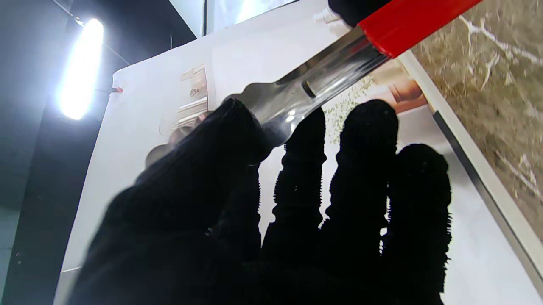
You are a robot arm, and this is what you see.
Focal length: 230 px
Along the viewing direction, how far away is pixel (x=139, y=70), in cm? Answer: ~115.2 centimetres
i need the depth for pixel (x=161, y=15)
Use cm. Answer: ~282.3 centimetres
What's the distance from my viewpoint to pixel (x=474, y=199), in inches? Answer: ~19.5 inches
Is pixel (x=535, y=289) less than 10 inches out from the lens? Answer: no
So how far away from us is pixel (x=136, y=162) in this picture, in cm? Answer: ~87.0 centimetres
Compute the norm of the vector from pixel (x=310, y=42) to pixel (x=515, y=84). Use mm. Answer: ~670 millimetres
